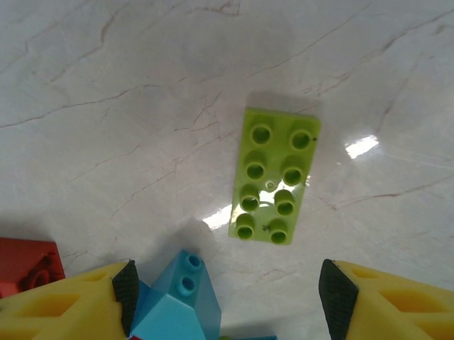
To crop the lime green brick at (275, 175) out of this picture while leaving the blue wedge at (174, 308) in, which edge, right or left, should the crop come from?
right

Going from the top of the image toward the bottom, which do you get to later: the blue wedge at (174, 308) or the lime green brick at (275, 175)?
the blue wedge

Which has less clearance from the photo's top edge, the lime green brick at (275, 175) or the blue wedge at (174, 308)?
the lime green brick

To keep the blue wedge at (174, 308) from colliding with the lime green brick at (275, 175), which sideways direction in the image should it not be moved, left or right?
right

